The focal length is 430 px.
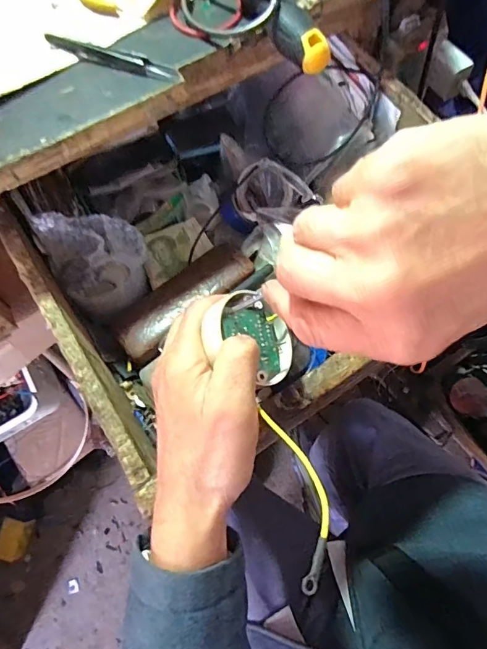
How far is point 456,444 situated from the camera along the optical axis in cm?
91.2

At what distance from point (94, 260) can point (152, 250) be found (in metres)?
0.083

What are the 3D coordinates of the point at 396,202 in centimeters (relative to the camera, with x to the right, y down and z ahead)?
(5.4, -4.3, 15.2)

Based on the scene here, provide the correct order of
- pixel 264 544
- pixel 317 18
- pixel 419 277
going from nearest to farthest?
pixel 419 277, pixel 317 18, pixel 264 544

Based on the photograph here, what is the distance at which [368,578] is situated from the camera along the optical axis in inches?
16.12

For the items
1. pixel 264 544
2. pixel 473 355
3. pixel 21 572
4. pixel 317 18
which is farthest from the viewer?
pixel 21 572

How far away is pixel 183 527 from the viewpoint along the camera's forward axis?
23.5 centimetres

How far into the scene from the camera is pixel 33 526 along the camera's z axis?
93.3cm

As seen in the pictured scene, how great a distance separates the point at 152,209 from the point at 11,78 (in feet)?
0.529

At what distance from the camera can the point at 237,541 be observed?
274 mm

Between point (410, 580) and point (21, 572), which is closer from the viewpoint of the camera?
point (410, 580)

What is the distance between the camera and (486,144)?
14.7 cm

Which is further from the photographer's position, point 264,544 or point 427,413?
point 427,413

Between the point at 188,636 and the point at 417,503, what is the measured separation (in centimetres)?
33.4

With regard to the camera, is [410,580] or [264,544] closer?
[410,580]

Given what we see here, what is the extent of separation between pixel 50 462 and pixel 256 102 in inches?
29.16

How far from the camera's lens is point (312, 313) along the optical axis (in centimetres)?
19.8

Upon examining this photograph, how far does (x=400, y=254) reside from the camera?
152mm

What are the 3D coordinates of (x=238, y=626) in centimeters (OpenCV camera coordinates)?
(-0.3, 17.5, 25.1)

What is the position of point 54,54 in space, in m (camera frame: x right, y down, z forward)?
(-0.142, -0.202, 0.323)

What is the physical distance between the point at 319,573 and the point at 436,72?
56.1 centimetres

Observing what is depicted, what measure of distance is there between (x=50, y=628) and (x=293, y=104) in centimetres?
106.1

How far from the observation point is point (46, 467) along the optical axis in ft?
2.720
